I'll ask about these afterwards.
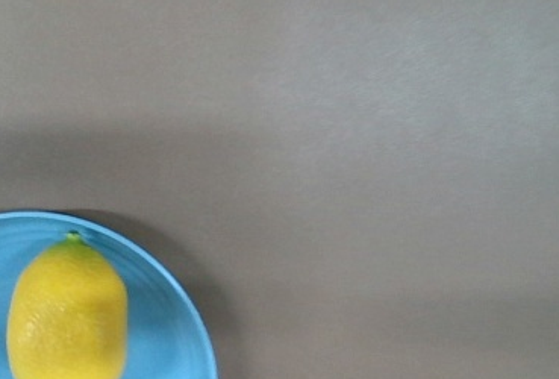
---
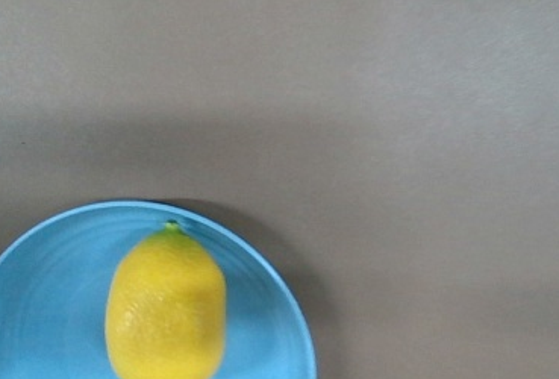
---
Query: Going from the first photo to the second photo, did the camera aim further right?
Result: no
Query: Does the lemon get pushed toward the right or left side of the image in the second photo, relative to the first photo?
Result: right
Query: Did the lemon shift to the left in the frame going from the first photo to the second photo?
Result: no
